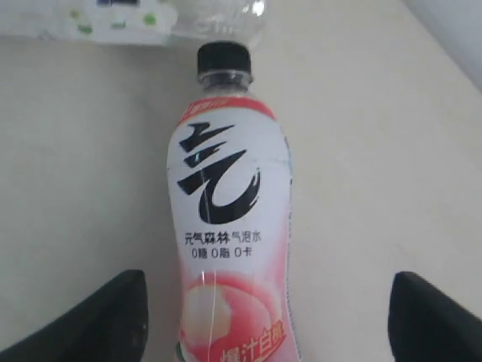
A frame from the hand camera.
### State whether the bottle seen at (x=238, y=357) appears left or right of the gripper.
left

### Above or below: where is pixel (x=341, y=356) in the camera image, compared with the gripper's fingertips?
below

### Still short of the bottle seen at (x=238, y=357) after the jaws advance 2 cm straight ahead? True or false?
true

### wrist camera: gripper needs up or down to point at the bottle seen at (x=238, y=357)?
down

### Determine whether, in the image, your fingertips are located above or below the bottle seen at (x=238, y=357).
above

